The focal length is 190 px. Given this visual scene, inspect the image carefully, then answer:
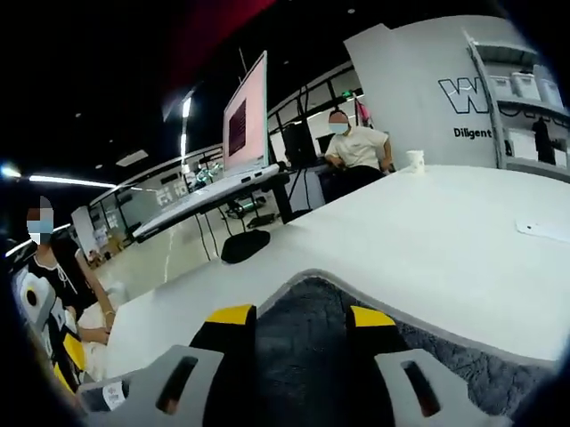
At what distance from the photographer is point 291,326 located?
0.141 m

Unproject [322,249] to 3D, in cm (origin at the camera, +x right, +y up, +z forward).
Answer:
(4.0, -4.1, 27.3)

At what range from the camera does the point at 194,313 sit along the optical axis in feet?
0.628

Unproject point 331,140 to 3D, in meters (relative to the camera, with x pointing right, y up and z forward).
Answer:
(0.377, 0.854, 1.828)

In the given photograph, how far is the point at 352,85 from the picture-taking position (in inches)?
102.59

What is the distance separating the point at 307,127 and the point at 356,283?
2.531 m

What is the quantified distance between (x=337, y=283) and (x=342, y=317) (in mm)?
32

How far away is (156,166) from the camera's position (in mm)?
4161

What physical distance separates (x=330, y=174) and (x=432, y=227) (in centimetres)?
164.6

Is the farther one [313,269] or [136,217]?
[136,217]

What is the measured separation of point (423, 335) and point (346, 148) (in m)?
1.831

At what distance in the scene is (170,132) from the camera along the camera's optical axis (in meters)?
3.368

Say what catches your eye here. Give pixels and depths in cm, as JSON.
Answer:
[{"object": "towel", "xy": [303, 347], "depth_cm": 12.1}]

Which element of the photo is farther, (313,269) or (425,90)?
(425,90)

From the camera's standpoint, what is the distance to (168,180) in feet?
14.379

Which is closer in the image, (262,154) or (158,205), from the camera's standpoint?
(262,154)

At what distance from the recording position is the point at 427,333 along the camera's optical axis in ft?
0.304

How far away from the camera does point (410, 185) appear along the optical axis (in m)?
0.460
